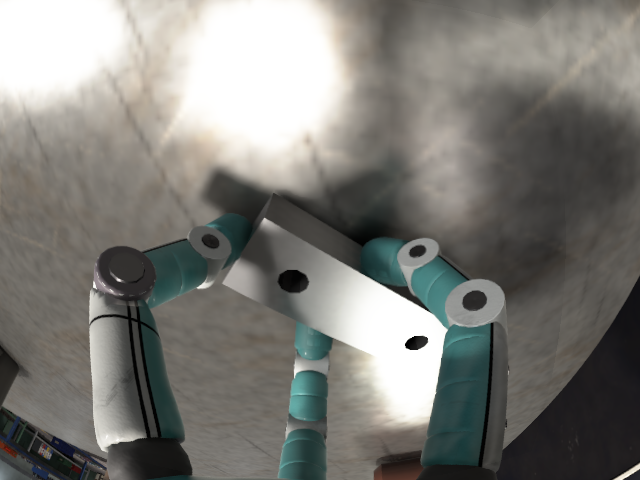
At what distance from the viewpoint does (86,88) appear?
3.42 inches

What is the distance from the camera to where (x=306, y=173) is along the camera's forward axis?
10.6 cm

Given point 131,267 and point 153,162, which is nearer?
point 131,267

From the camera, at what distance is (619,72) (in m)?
0.071

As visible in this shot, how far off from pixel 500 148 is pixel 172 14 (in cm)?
12.2

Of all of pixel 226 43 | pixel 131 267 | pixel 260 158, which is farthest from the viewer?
pixel 260 158

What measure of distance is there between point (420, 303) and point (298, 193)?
0.201ft

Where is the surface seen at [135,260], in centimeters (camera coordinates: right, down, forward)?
(-4.2, 0.5, 6.3)

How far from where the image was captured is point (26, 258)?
136mm

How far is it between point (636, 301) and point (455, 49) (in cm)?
32.4

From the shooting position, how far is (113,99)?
9.0 cm

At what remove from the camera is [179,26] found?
0.078m

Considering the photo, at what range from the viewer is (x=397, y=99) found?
0.090m

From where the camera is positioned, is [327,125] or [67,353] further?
[67,353]

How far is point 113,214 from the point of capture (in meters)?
0.117

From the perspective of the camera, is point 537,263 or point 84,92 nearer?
point 84,92

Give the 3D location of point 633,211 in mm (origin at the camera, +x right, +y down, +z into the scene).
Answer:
(162, -15, 103)

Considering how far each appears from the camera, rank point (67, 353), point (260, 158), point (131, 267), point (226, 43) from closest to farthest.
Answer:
point (131, 267)
point (226, 43)
point (260, 158)
point (67, 353)

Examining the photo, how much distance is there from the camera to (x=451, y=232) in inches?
4.56

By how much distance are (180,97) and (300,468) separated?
12.8 cm

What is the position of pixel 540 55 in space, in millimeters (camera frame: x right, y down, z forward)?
(76, -64, 76)

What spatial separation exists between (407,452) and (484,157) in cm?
28.2

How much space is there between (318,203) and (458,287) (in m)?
0.059
